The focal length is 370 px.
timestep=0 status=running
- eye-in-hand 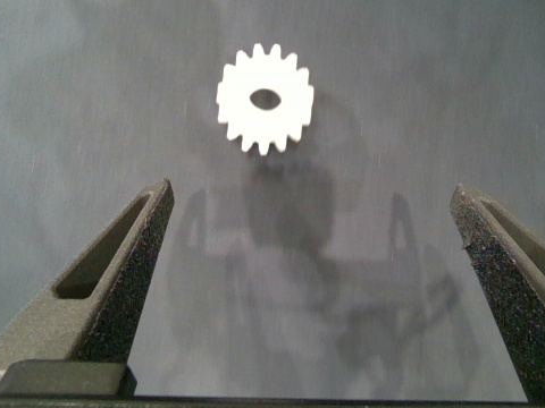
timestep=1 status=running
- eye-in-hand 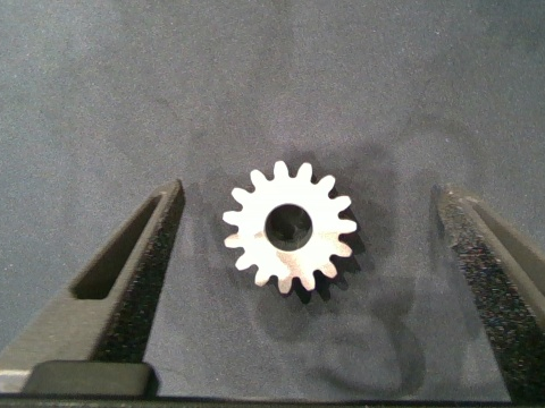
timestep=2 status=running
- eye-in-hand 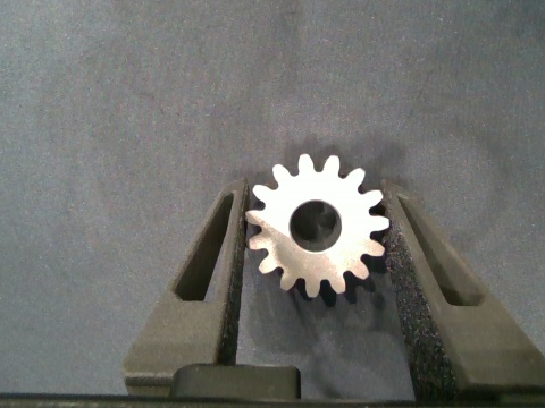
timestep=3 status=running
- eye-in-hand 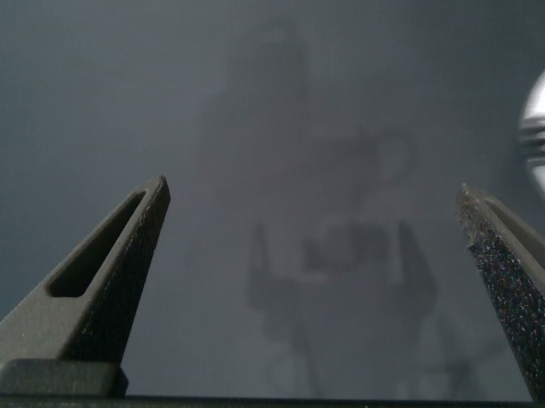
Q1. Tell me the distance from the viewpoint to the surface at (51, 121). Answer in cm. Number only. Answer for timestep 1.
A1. 14.3

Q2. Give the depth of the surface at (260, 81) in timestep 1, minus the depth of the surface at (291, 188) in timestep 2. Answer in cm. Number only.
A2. 2.1

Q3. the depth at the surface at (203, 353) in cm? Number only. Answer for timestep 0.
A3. 19.4

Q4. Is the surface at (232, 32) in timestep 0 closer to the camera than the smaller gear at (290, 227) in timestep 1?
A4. no

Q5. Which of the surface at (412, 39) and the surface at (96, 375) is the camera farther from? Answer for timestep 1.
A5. surface at (412, 39)

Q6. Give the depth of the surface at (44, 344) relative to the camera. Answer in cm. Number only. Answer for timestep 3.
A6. 6.7

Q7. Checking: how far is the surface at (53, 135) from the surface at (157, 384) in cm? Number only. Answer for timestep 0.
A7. 13.8

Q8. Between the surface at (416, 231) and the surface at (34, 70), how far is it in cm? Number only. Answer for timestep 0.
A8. 20.7

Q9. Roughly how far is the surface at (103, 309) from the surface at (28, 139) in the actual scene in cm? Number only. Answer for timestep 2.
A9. 6.9

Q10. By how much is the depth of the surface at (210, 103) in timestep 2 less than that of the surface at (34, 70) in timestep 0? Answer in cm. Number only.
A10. 4.9

